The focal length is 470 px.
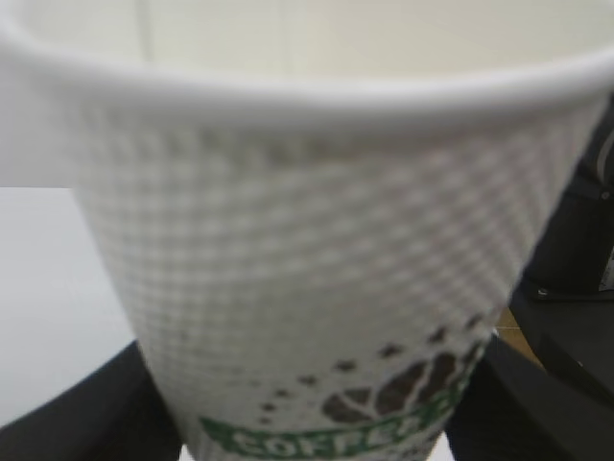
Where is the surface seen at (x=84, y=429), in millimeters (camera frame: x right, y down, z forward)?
(-32, 31, 68)

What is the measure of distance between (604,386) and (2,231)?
1.880 ft

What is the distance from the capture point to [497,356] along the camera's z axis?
0.090m

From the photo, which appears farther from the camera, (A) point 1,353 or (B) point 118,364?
(A) point 1,353

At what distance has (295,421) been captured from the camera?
68 mm

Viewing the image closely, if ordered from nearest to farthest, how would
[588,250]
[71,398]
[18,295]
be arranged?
[71,398], [588,250], [18,295]

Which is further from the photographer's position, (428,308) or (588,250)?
(588,250)

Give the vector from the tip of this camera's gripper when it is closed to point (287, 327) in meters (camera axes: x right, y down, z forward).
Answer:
(-0.005, -0.018, -0.062)

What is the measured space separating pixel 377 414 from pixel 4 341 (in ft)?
1.325

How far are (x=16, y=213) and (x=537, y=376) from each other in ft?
1.994

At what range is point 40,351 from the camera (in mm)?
369

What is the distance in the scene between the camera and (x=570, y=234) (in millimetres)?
334

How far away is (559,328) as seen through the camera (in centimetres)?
34.5

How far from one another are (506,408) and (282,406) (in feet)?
0.127

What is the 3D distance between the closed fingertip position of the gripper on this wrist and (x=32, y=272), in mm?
432

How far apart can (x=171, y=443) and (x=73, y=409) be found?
30mm

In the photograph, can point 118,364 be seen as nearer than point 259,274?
No

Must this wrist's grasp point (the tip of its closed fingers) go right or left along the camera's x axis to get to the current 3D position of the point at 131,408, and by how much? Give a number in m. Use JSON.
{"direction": "left", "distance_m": 0.031}

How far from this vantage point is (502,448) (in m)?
0.081

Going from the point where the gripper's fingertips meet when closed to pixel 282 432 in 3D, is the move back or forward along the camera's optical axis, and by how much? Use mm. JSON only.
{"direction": "back", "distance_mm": 51}

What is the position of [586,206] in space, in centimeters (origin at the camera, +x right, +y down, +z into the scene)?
(18.7, -0.6, 31.8)

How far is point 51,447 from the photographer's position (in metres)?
0.063

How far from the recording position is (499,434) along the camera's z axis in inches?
3.21

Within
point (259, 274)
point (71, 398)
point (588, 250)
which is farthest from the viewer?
point (588, 250)

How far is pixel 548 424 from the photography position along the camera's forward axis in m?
0.069

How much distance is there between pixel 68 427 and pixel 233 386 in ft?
0.082

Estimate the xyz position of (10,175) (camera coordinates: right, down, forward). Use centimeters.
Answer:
(-37.4, -5.0, 60.0)
